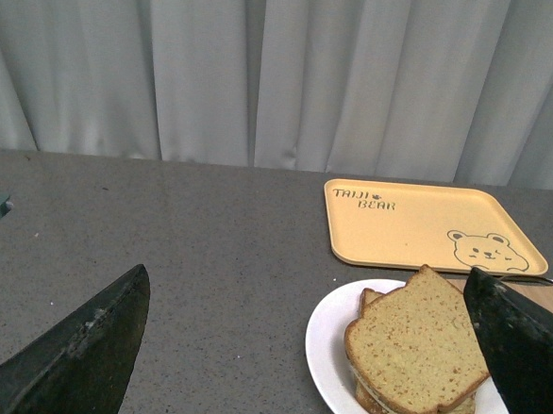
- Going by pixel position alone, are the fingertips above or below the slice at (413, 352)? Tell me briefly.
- The fingertips appear above the slice at (413, 352) in the 2D image.
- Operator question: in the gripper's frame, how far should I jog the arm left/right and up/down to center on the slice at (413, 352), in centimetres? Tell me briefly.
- Move the gripper 11.9cm to the right and 21.2cm down.
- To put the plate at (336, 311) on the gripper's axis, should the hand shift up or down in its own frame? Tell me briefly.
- Move down.
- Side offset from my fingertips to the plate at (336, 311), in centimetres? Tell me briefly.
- Estimate: 6.4cm to the right.
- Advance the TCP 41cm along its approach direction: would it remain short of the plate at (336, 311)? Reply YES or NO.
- NO
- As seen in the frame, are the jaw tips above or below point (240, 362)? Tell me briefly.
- In the frame, the jaw tips are above point (240, 362).
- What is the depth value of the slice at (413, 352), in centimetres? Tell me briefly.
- It's about 33.5cm away.
